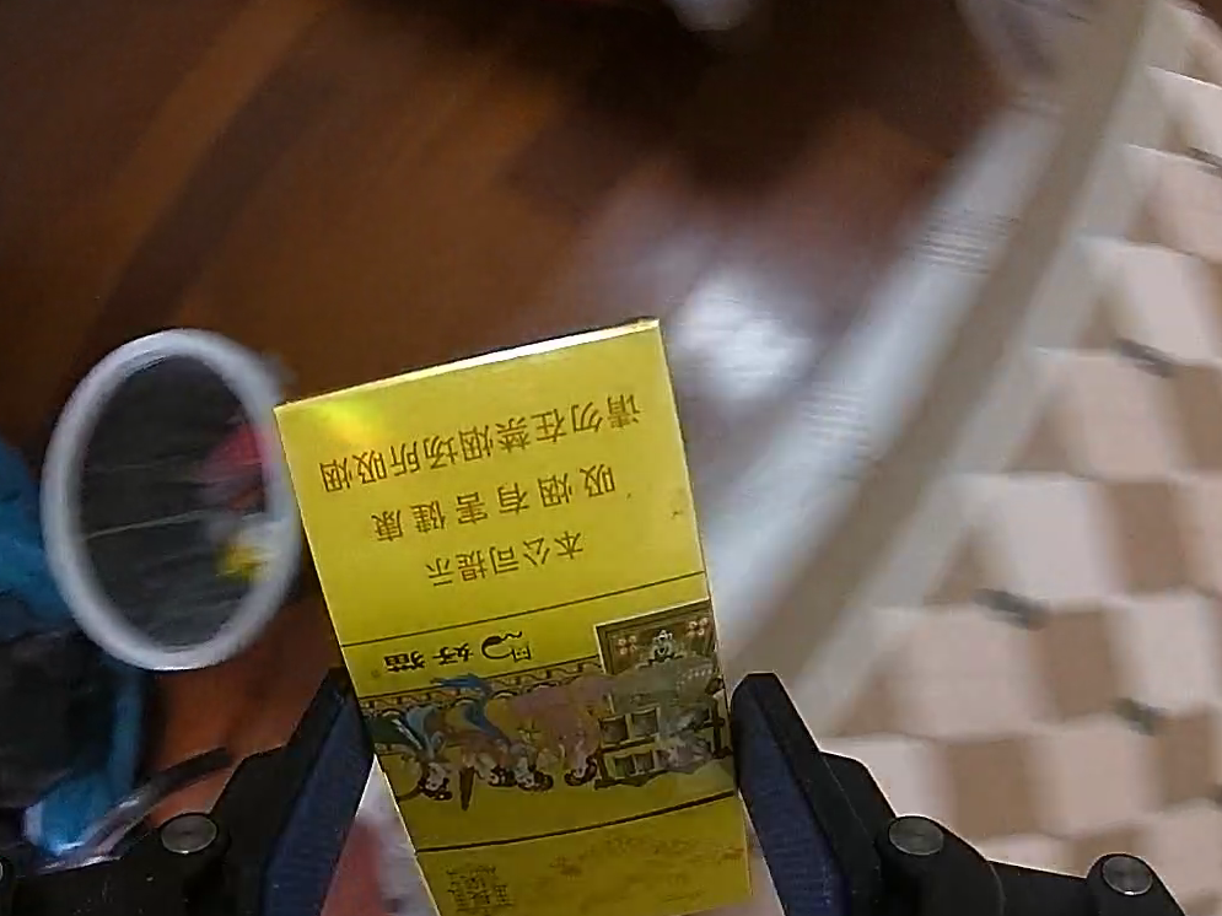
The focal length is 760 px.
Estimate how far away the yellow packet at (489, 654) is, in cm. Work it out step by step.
Actual size ≈ 5.3 cm
Edges: (354, 684), (710, 607)
Size in pixels = √((710 - 354)² + (684 - 607)²) = 364 px
Depth = focal length · actual size / size in pixels = 760 · 5.3 / 364 = 11.1 cm
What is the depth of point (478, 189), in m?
0.77
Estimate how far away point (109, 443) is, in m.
0.58
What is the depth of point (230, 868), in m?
0.07
